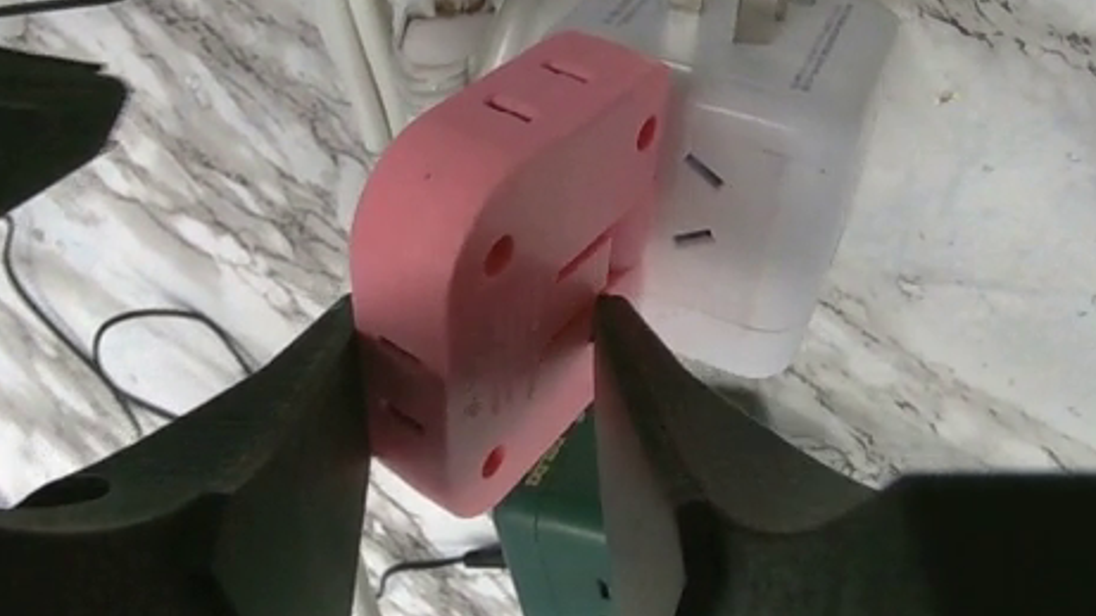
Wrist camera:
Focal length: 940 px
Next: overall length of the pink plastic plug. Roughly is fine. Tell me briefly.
Measured along its longest side, the pink plastic plug is about 7 cm.

